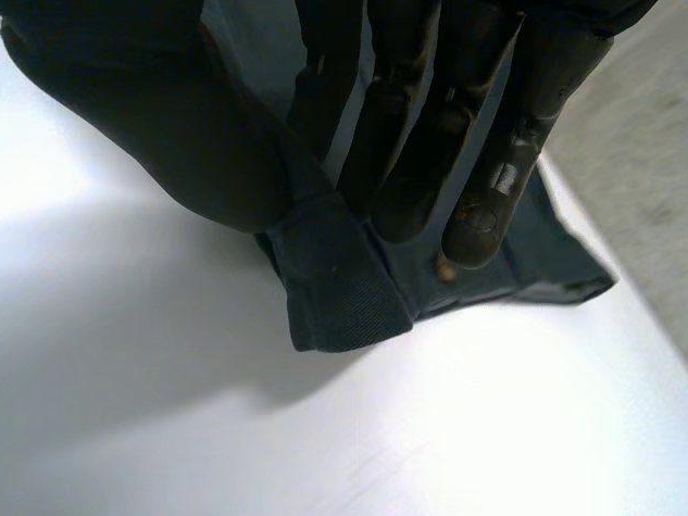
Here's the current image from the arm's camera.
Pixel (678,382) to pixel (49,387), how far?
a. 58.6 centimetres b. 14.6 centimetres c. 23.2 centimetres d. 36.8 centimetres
a
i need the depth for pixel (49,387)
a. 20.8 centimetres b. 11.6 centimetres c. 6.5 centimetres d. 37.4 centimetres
b
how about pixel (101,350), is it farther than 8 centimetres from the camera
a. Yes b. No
a
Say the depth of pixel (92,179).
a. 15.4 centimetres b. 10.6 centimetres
a
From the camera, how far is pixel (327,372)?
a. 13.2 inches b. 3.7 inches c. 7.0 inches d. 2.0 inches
c
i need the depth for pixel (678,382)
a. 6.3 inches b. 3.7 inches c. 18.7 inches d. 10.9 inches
c
